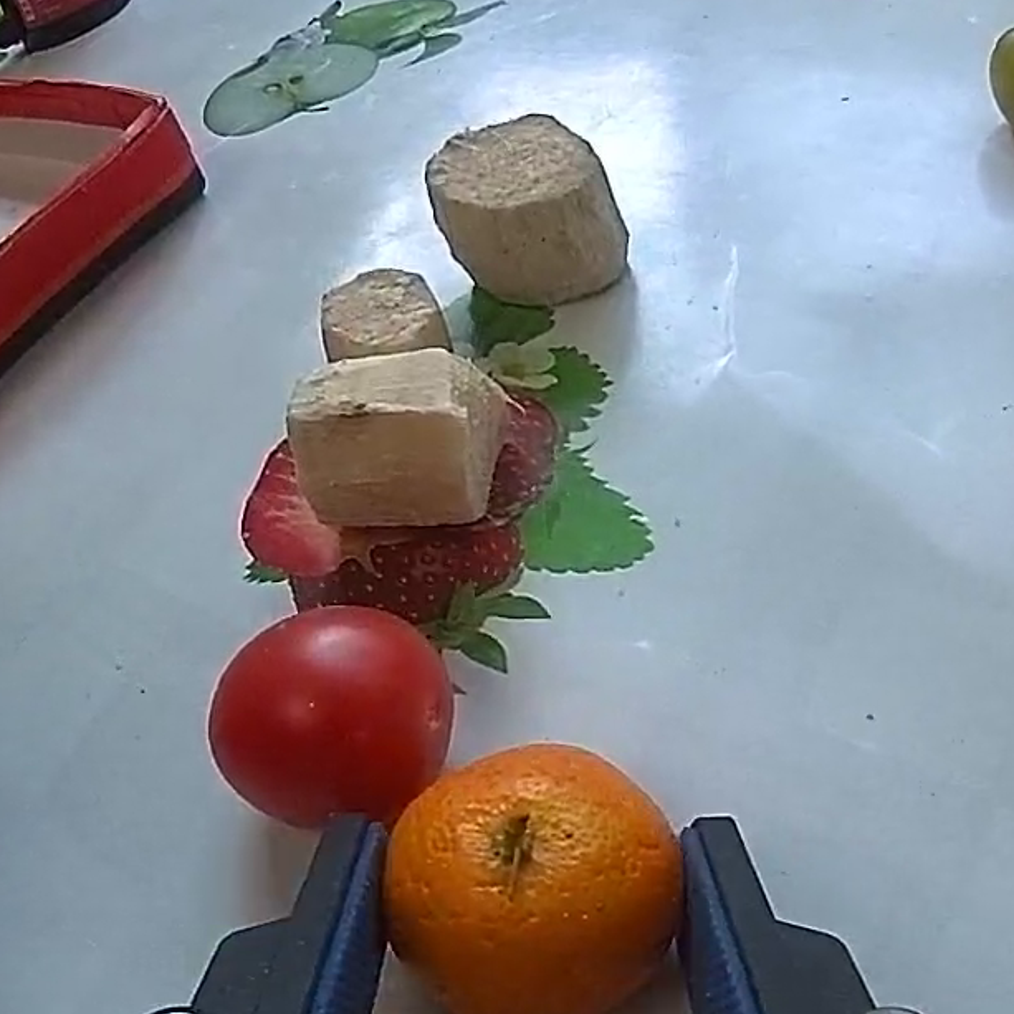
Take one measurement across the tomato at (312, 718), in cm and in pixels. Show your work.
Actual size ≈ 3.4 cm
Edges: (207, 718), (454, 718)
Size in pixels = 454 − 207 = 247 px
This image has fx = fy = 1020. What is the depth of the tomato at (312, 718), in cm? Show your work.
Depth = focal length × actual size ÷ size in pixels = 1020 × 3.4 ÷ 247 = 14.0 cm
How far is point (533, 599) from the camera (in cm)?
16.2
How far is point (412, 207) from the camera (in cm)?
23.2
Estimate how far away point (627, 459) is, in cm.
17.5
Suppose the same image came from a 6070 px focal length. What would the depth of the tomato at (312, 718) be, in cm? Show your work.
Depth = focal length × actual size ÷ size in pixels = 6070 × 3.4 ÷ 247 = 83.6 cm
